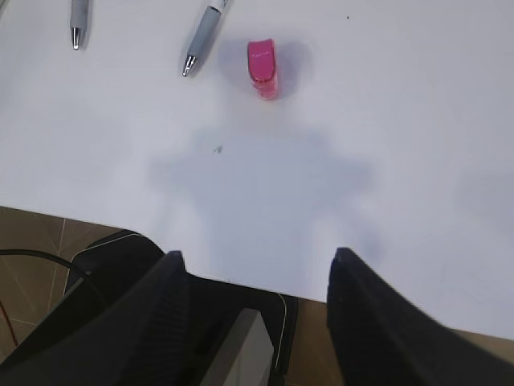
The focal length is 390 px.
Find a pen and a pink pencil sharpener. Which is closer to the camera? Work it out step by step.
Pen: at (211, 16), depth ≈ 30.1 cm
Pink pencil sharpener: at (261, 51), depth ≈ 27.2 cm
Depths: 27.2 < 30.1
Closer to the camera: pink pencil sharpener
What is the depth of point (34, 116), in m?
0.324
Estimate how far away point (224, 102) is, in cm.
30.6
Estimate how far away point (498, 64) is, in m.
0.282
